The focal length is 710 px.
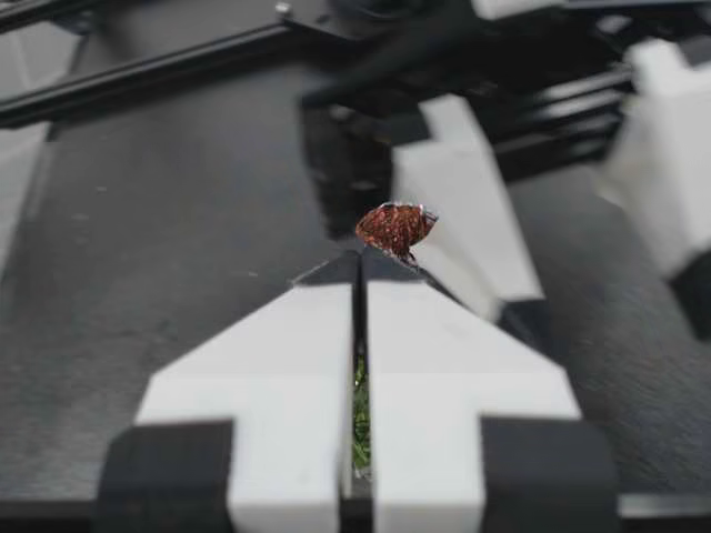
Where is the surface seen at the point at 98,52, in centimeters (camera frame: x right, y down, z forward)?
(-24.0, -21.2, 66.7)

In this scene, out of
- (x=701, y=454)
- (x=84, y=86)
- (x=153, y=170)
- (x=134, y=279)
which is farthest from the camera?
(x=84, y=86)

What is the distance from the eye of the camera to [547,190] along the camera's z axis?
427 mm

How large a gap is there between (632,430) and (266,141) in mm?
324

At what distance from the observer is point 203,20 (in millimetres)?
651

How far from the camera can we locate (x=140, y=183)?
53.3 cm

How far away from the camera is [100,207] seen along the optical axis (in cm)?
52.9

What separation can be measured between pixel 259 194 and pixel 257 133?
2.60 inches

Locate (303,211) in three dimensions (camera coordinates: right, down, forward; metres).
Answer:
(-0.032, -0.043, 0.469)

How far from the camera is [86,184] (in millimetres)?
549

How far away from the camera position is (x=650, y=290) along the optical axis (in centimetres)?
37.0

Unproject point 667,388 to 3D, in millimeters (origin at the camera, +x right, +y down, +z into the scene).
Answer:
(150, 53, 337)

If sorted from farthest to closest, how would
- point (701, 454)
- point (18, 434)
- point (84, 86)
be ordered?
point (84, 86), point (18, 434), point (701, 454)

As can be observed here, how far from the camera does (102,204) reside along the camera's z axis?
0.53m

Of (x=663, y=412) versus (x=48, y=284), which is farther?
(x=48, y=284)

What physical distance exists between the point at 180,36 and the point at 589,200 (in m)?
0.41

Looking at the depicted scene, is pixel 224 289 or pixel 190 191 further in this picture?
pixel 190 191

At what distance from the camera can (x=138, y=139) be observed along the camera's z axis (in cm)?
56.8

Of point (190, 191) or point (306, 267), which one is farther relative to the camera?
point (190, 191)

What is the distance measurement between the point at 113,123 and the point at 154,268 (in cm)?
18.1

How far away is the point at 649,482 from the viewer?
314 millimetres

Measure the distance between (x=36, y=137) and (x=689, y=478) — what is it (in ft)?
1.83

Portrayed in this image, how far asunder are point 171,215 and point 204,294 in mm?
84
